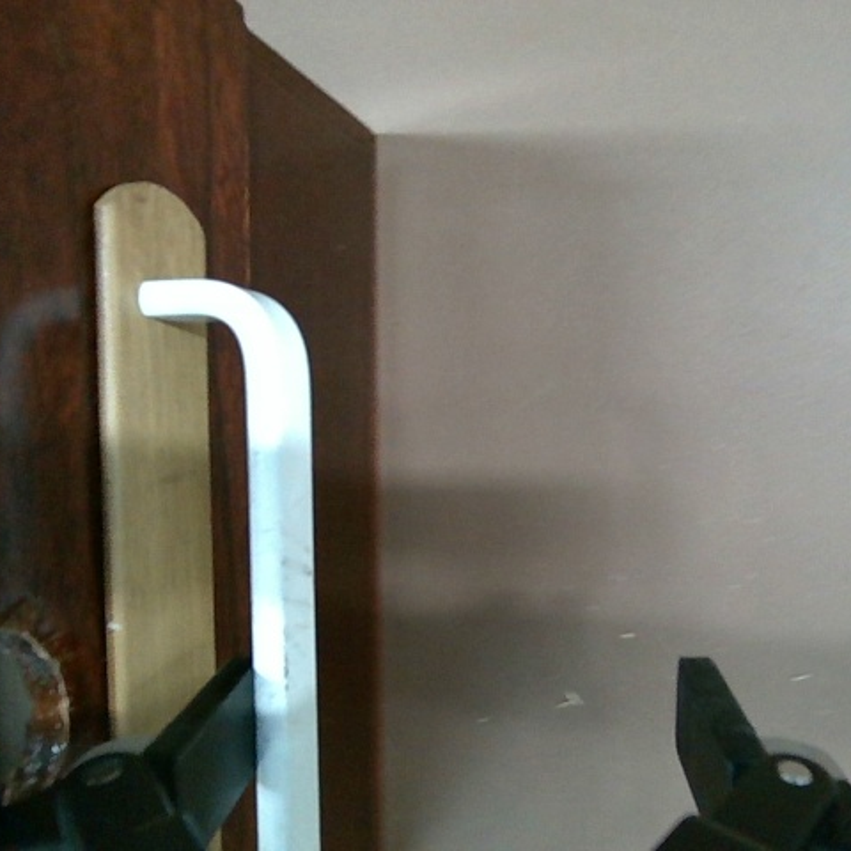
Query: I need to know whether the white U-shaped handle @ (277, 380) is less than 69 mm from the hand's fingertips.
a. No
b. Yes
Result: a
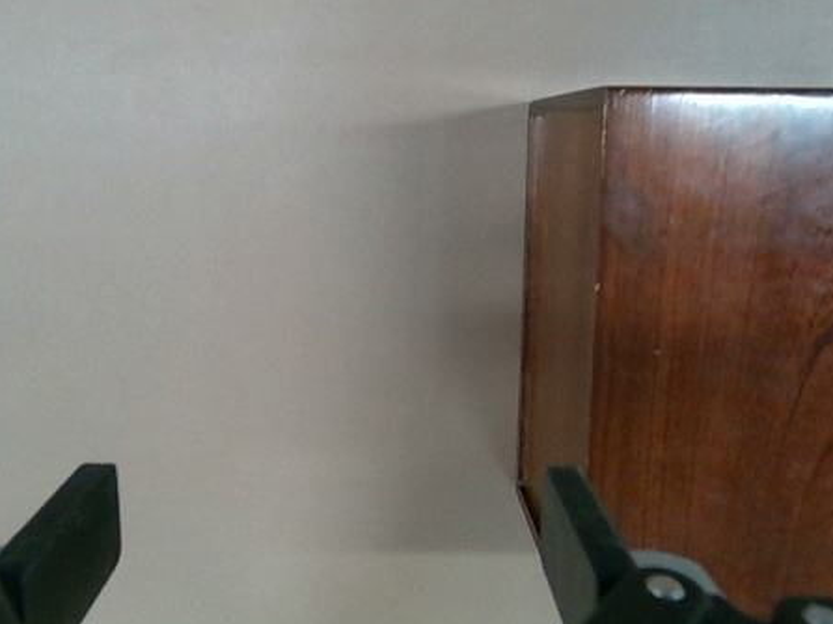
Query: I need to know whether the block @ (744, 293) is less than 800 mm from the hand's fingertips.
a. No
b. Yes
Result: b
